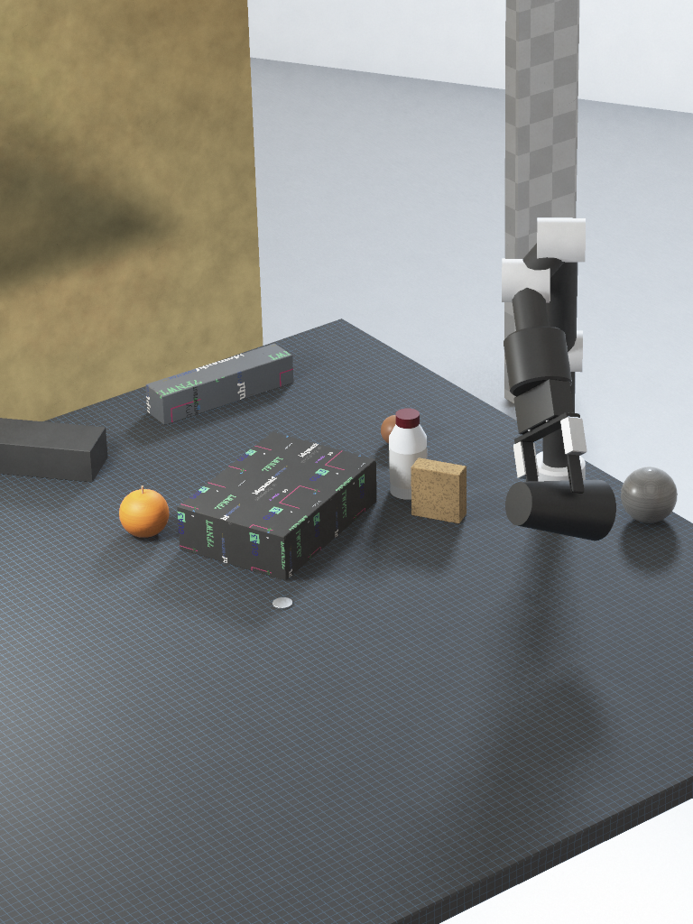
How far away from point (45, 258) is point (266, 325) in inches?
72.89

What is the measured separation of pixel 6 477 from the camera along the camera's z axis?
3.497m

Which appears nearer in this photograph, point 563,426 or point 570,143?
point 563,426

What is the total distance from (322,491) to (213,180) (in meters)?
0.772

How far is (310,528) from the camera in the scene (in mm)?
3282

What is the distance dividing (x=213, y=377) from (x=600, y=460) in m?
1.612

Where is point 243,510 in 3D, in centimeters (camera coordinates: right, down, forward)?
(-12.5, 5.8, 328.6)

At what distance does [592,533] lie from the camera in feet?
10.251

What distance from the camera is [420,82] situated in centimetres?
682.1

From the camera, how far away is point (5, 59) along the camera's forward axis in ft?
11.948

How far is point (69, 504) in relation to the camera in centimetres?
343.1

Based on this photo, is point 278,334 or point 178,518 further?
point 278,334

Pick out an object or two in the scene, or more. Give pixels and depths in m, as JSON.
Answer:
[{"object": "box", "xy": [438, 490], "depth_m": 3.353}, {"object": "cup", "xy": [563, 508], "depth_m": 3.088}]

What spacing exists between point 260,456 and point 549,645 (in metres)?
0.494

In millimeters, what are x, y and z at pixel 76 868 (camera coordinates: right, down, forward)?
(-277, 416, 2779)

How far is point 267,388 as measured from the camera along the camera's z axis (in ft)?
12.090

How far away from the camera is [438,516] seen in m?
3.372
